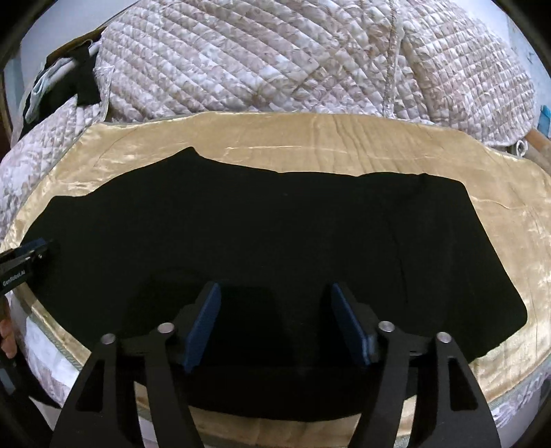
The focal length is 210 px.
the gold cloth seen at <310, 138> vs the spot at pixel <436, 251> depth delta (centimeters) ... 16.6
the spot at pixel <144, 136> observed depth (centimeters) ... 37.2
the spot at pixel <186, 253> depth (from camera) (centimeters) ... 14.3
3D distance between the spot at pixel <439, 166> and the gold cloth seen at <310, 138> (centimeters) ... 19.5
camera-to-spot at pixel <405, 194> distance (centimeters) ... 15.5
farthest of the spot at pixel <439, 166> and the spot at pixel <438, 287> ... spot at pixel <439, 166>
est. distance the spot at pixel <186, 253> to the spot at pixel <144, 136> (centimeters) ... 39.3
